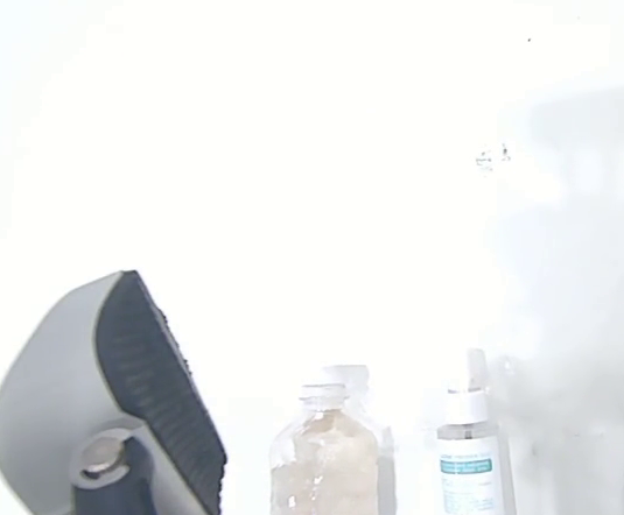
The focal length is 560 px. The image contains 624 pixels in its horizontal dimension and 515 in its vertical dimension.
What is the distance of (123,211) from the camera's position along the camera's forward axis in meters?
0.464

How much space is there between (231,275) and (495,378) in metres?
0.202

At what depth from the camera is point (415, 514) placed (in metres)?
0.353

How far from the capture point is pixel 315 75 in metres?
0.427

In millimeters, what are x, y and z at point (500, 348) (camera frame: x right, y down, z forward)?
(122, 60, 350)

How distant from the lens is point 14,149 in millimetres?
509

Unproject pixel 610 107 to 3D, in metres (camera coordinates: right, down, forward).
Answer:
(0.198, -0.103, 0.348)

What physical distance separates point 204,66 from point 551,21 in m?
0.261

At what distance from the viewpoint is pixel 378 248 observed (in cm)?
39.0

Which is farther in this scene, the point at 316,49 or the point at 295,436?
the point at 316,49

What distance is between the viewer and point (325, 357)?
39.0cm

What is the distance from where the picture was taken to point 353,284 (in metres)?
0.391

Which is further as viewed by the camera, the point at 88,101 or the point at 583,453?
the point at 88,101

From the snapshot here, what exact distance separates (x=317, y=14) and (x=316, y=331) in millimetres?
236

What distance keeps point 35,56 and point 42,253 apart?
16.7cm

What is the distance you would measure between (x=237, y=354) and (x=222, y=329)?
22 millimetres

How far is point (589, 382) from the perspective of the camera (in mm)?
326

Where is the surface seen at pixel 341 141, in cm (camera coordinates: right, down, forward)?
(2.1, -8.3, 41.2)

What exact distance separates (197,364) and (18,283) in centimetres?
16.9

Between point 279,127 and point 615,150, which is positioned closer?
point 615,150

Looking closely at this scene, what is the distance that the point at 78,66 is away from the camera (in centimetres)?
50.0
